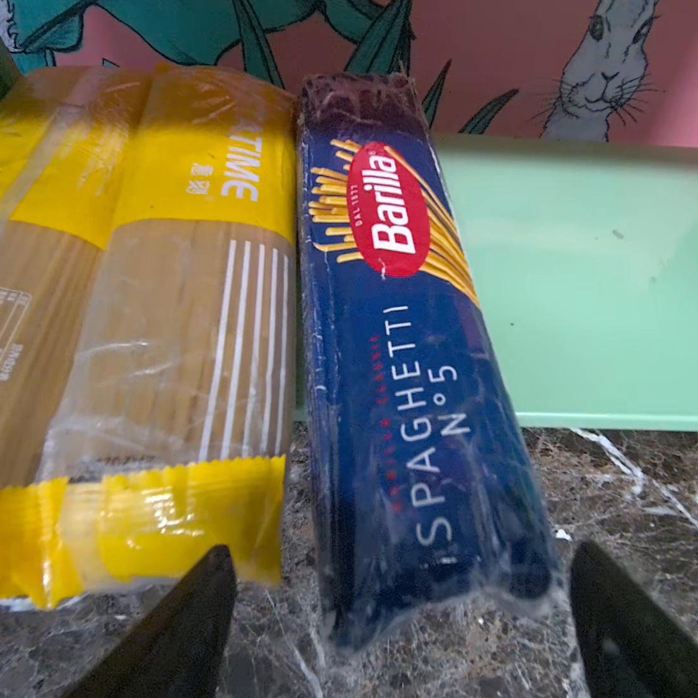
### Robot, how far up or down in your own frame do you need to shift to line up with the dark-blue Barilla spaghetti pack at (397, 381)? Answer in meters. Answer in a sentence.
In the gripper's frame, the dark-blue Barilla spaghetti pack at (397, 381) sits relative to its pointing line, up or down, at 0.014 m up.

### Estimate how much forward motion is left before the fingertips draw even with the dark-blue Barilla spaghetti pack at (397, 381). Answer in meters. Answer in a sentence.
To be level with the dark-blue Barilla spaghetti pack at (397, 381), the gripper must still advance 0.047 m.

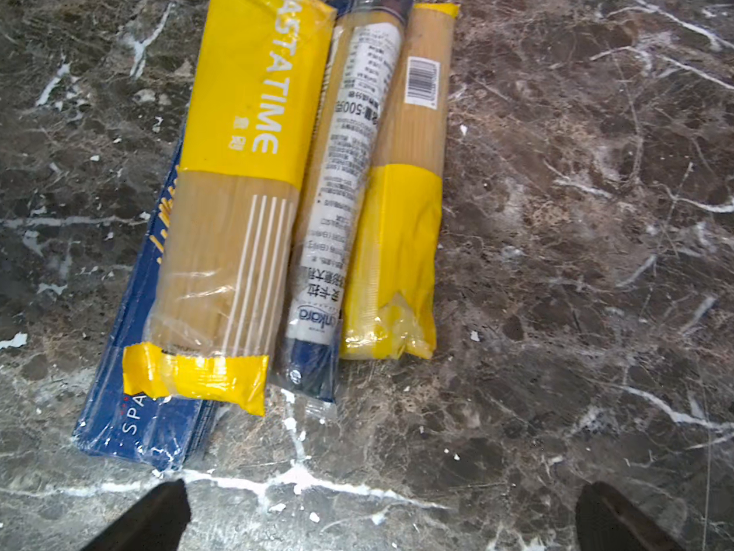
### Robot, how far up or down in your own frame do you need to shift to line up with the thin blue-ended pack at (345, 176)? Answer in meters. Answer in a sentence.
In the gripper's frame, the thin blue-ended pack at (345, 176) sits relative to its pointing line, up or down, at 0.027 m up.

### Estimate how much forward motion is left before the fingertips draw even with the yellow-banded pack at (400, 218). Answer in meters. Answer in a sentence.
To be level with the yellow-banded pack at (400, 218), the gripper must still advance 0.194 m.

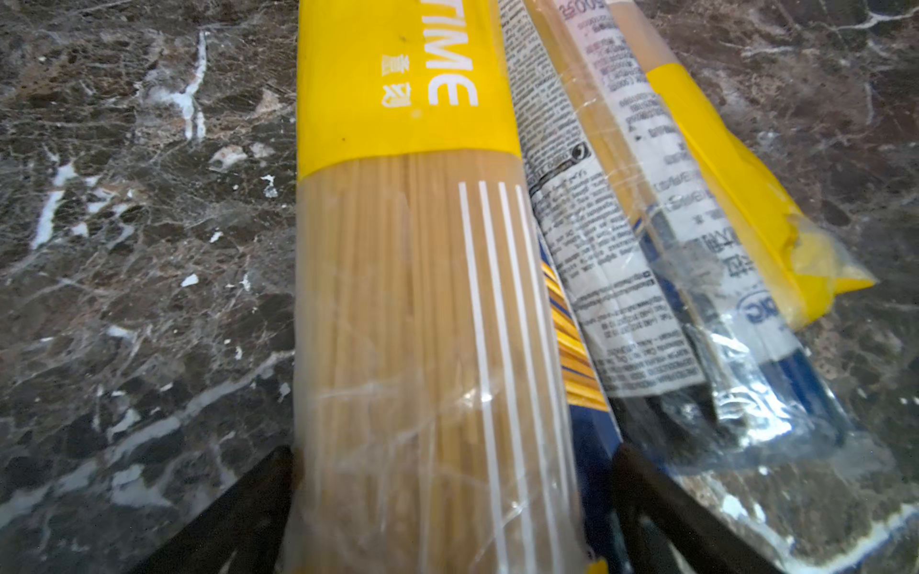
### Robot, how far up or down in your own frame do you need to shift to line up with the yellow PASTA TIME pack at (407, 297)? Answer in meters. Answer in a sentence.
In the gripper's frame, the yellow PASTA TIME pack at (407, 297) sits relative to its pointing line, up or down, at 0.045 m up.

### Estimate how much forward motion is left before the fingertips draw even with the yellow PASTA TIME pack at (407, 297). Answer in meters. Answer in a sentence.
To be level with the yellow PASTA TIME pack at (407, 297), the gripper must still advance 0.013 m.

